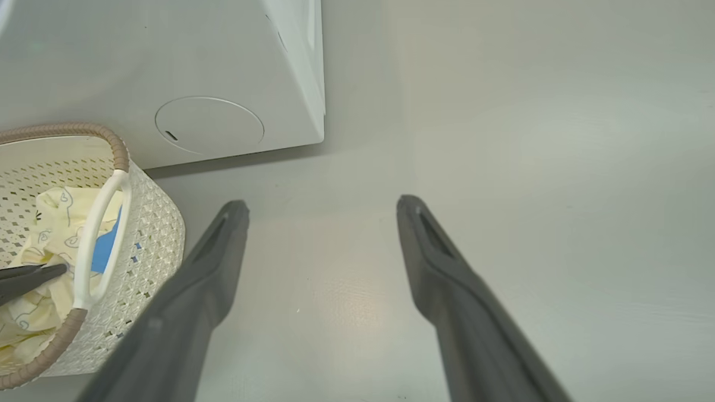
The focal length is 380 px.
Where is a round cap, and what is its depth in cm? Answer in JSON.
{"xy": [209, 124], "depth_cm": 37.9}
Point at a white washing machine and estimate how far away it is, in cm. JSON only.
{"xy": [142, 2], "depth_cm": 25.0}
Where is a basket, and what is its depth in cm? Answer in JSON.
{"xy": [142, 245], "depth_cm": 32.5}
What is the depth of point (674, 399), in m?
0.272
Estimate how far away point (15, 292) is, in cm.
32.4
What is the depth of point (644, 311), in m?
0.304
